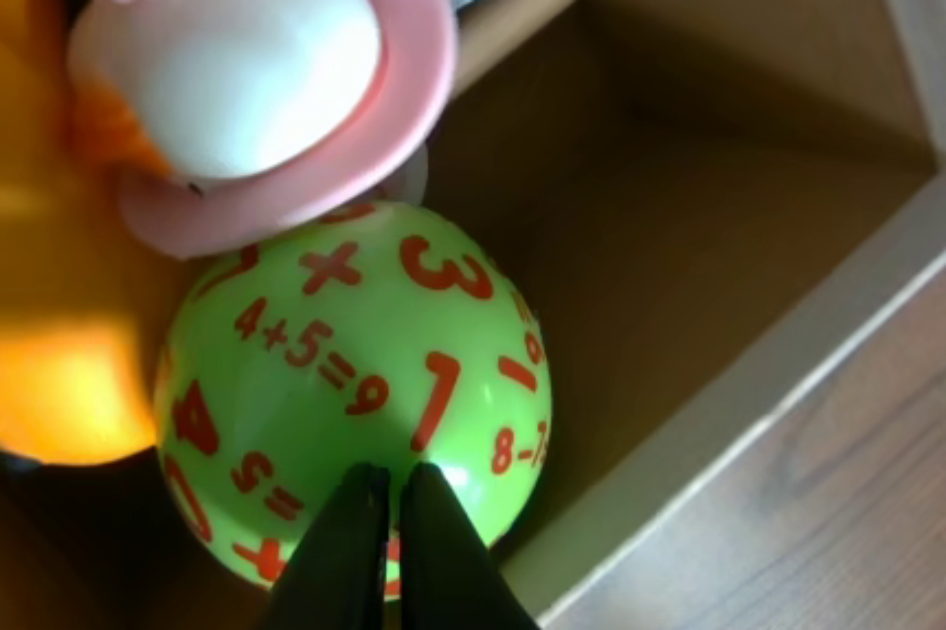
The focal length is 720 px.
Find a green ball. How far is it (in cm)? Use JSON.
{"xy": [354, 354], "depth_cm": 9.9}
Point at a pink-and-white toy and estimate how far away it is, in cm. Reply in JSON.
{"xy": [260, 53], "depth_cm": 10.3}
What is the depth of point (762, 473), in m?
0.26
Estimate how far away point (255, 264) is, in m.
0.11
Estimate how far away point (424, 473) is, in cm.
8.4
